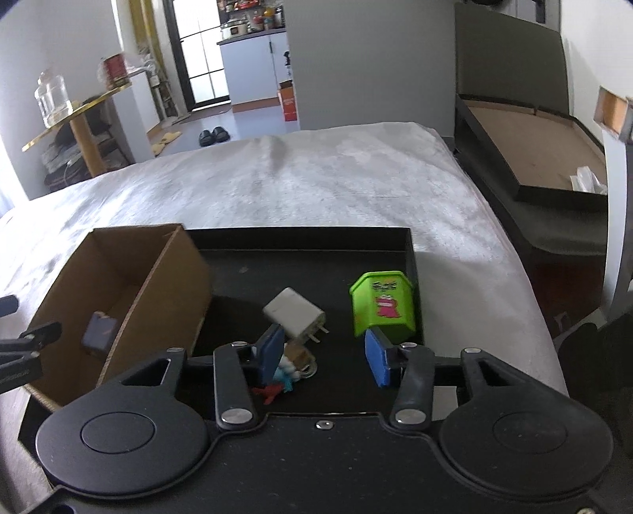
The point at (138, 75) to the point at (140, 155), how far, in inches?
~51.6 in.

How far away does the point at (190, 184) sit from the point where this was shot, in inches?
~21.3 in.

Give me the depth of the point at (492, 193). Give it in inches.
~17.7 in.

